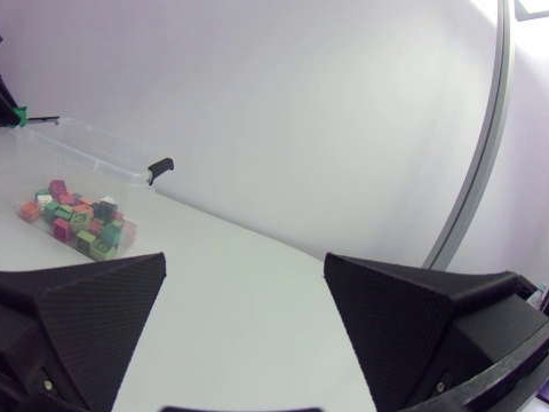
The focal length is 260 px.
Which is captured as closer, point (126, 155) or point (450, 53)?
point (126, 155)

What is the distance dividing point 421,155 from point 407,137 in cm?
8.1

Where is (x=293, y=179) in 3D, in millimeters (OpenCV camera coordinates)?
(56, -79, 763)

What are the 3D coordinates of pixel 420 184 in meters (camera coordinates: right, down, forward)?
(0.501, -0.065, 0.790)

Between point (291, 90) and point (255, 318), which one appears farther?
point (291, 90)

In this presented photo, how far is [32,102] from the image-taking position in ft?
2.00

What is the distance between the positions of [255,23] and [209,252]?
0.64 meters

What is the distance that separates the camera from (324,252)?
2.747 ft

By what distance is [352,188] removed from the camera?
2.561ft

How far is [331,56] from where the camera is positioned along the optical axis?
65.8cm

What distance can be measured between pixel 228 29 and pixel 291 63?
211 millimetres

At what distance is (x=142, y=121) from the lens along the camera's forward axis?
68.4cm

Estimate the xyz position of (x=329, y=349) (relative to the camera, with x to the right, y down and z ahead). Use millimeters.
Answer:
(104, 257, 410)

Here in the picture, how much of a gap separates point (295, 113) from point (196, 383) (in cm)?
67.7

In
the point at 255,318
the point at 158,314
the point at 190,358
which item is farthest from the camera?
the point at 255,318

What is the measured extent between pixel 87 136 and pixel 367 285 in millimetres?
562

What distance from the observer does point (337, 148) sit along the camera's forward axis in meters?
0.74

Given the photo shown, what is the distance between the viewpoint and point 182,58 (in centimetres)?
63.6

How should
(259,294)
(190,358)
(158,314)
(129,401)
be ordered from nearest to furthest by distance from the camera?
(129,401), (190,358), (158,314), (259,294)

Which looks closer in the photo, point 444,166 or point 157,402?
point 157,402

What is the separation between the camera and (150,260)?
3.32 inches

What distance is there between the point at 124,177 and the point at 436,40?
3.284ft

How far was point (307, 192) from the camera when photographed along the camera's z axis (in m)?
0.78
